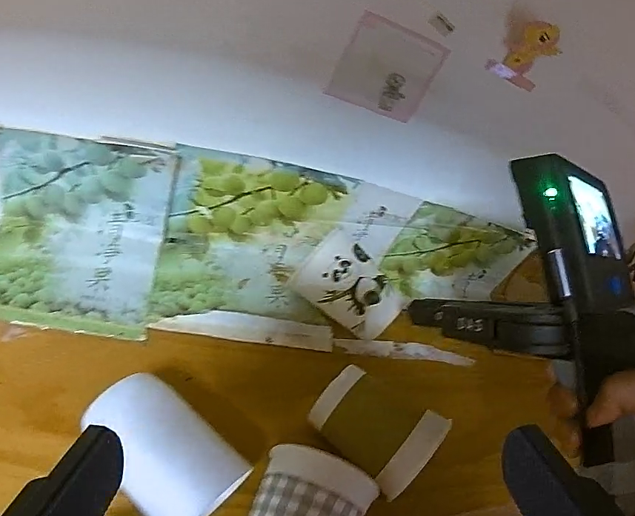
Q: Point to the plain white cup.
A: x=167, y=463
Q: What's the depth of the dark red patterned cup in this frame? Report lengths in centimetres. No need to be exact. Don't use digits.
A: not found
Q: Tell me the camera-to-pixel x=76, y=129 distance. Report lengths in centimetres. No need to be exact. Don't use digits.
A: thirty centimetres
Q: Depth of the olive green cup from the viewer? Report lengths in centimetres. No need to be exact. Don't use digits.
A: twenty-seven centimetres
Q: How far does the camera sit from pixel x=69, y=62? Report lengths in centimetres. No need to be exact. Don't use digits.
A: twenty-six centimetres
